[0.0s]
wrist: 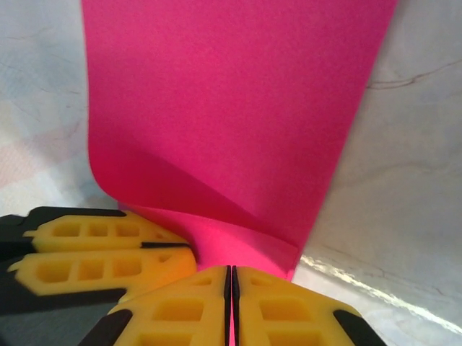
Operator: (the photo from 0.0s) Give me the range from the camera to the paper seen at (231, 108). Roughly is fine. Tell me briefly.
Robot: Close to 3 inches.
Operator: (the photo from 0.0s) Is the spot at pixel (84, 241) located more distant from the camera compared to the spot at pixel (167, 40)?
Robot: yes
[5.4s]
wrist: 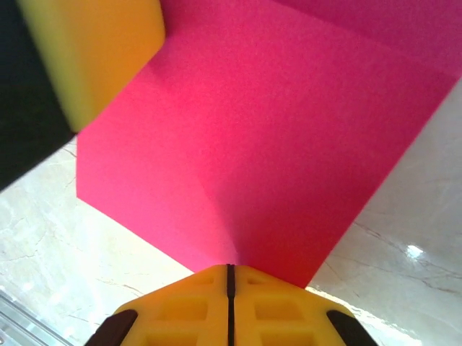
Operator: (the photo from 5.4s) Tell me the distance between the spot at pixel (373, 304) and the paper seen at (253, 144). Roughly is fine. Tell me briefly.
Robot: I'd say 2 inches.
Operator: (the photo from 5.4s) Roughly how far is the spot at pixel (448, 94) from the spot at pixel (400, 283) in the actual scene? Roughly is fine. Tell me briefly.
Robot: Just about 2 inches.
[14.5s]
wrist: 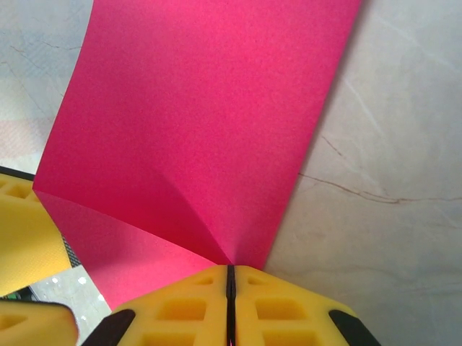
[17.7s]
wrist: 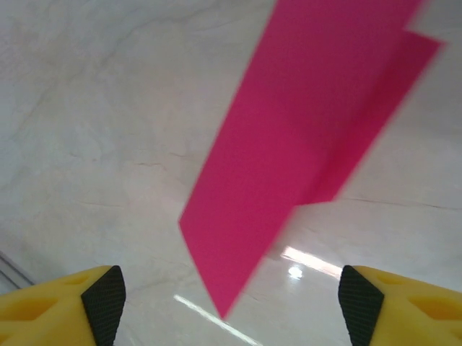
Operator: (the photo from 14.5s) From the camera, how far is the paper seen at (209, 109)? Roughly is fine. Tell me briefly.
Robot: Maybe 3 inches.
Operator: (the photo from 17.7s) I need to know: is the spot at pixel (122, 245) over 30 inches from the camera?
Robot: no
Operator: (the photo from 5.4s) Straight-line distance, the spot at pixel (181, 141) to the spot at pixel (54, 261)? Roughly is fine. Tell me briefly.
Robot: They're about 5 inches apart.
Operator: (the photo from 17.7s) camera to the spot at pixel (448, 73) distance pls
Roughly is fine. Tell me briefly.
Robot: Somewhere near 6 inches.
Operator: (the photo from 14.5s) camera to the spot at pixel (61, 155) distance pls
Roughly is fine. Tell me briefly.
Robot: 5 inches or so.
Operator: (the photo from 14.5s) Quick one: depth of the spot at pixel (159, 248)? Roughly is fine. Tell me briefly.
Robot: Looks like 4 inches.
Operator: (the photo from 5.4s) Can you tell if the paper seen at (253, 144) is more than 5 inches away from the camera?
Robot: no
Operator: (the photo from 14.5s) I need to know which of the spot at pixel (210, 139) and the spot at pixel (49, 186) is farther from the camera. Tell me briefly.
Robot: That's the spot at pixel (49, 186).
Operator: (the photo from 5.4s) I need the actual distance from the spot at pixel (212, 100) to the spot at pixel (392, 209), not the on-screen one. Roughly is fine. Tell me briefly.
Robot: Somewhere around 2 inches.
